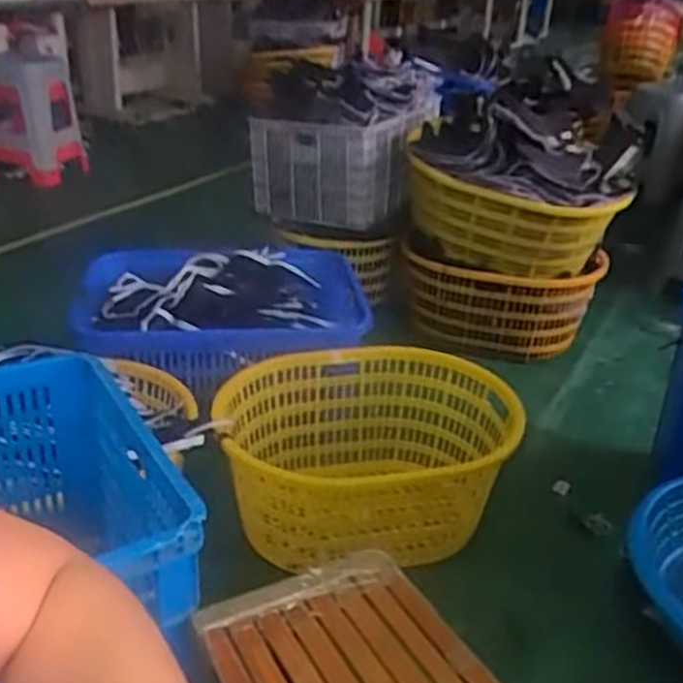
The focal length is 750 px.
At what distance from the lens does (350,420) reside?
1752 mm

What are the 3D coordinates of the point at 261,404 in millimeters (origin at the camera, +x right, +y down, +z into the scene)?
(-182, 142, 1672)

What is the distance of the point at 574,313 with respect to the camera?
7.873 ft

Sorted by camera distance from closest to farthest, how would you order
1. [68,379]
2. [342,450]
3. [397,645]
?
[397,645] < [68,379] < [342,450]

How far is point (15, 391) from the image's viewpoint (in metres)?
0.98

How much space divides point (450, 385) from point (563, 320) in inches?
32.56

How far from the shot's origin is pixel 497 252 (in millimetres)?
2237

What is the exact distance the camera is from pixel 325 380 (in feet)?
5.53

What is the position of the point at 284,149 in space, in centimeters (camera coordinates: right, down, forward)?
(-18.5, -61.6, 241.5)

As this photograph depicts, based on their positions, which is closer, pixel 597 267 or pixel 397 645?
pixel 397 645

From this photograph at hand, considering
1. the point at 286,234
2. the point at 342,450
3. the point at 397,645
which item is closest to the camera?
the point at 397,645

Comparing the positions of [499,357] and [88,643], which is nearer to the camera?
[88,643]

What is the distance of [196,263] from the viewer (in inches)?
75.10

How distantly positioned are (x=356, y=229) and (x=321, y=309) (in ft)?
1.65

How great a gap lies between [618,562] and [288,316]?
0.95m

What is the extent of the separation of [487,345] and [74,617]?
2146 millimetres

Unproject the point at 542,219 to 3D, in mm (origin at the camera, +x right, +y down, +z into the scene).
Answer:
(565, -344, 2149)

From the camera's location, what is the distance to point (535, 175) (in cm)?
213.4

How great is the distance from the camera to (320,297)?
1912 millimetres

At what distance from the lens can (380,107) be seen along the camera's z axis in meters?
2.60

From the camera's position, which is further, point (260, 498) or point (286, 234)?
point (286, 234)

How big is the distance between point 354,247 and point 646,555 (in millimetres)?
1268

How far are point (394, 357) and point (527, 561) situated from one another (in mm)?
560
